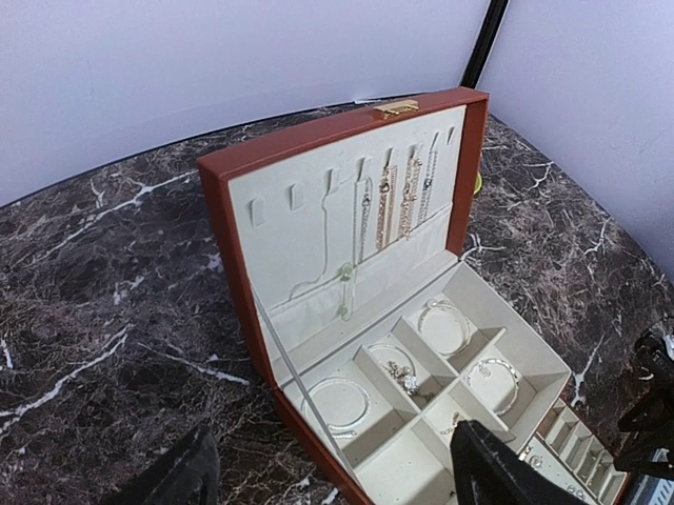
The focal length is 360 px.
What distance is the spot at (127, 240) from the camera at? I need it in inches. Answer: 15.0
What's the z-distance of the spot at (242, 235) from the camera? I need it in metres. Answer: 0.191
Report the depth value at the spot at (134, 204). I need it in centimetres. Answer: 41.8
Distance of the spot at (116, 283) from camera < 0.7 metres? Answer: yes
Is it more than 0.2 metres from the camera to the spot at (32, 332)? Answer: yes
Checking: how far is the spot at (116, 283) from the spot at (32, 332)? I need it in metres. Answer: 0.115
